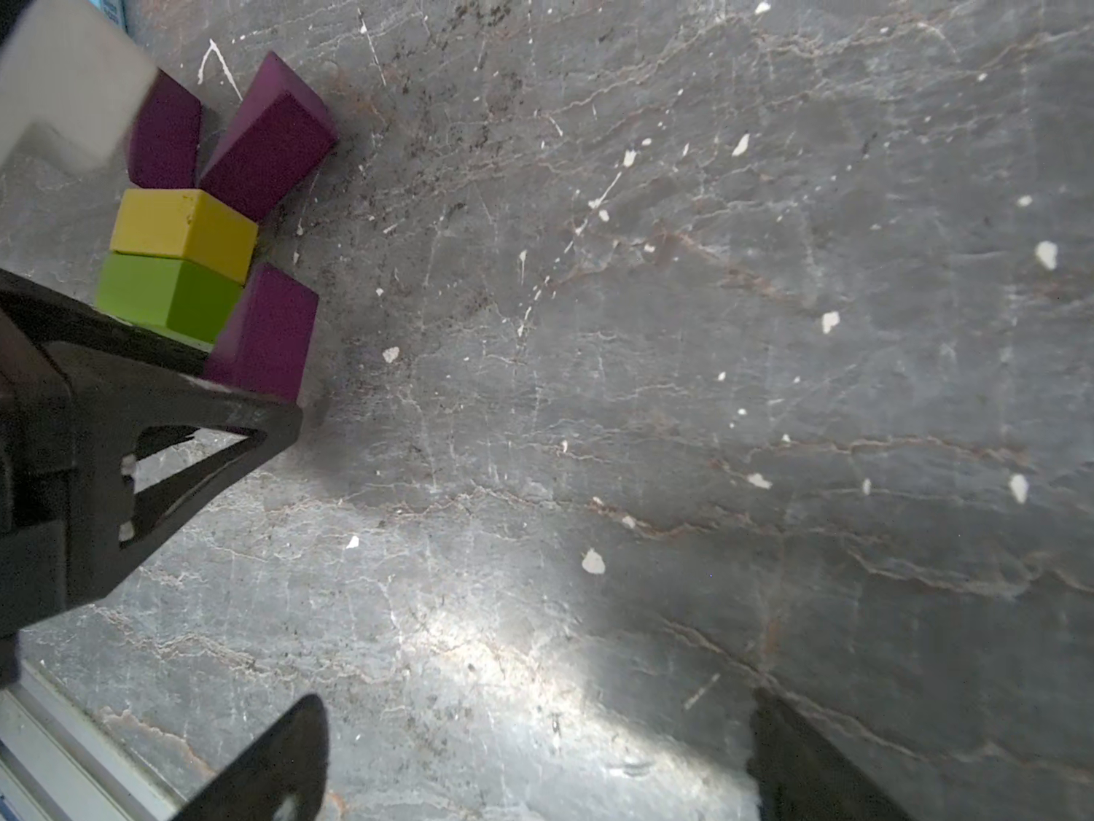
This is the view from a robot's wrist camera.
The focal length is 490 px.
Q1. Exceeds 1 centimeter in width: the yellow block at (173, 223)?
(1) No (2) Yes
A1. 2

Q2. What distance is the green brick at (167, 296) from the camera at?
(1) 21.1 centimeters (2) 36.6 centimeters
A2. 1

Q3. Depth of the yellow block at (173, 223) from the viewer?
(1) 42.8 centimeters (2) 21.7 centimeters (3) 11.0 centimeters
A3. 2

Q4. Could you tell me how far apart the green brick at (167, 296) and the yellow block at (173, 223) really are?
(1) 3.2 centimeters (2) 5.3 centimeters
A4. 1

